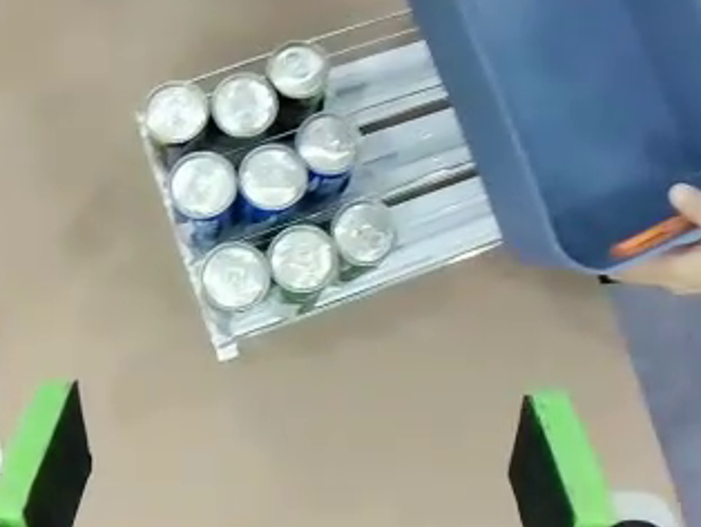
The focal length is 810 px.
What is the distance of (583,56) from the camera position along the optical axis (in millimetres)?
618

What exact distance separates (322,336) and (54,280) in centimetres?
25.3

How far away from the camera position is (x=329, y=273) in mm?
606

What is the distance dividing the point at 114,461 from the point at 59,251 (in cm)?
20.0

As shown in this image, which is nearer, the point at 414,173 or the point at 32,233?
the point at 32,233

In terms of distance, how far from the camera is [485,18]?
1.991ft

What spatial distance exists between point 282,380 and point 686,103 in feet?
1.394

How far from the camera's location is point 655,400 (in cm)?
174.9

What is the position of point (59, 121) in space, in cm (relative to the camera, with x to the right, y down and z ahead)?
(-27.9, -13.3, 72.5)

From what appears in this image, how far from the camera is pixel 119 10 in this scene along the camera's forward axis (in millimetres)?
751

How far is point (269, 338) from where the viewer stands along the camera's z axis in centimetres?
72.9

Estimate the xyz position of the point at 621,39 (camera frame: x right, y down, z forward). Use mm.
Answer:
(228, -181, 623)

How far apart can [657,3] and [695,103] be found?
85mm

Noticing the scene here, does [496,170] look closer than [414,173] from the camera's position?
Yes

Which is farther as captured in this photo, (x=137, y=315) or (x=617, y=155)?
(x=137, y=315)

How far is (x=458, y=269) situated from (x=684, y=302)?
123.9 cm

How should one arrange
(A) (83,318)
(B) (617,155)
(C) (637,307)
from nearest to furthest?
(B) (617,155) → (A) (83,318) → (C) (637,307)

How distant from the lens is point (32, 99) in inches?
28.47

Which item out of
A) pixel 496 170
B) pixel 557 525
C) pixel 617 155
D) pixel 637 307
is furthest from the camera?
pixel 637 307

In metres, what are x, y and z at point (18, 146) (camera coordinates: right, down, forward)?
(-0.316, -0.109, 0.715)

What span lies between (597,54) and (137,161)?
42.6 centimetres

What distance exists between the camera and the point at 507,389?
758mm

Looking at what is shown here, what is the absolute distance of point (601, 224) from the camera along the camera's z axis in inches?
23.80
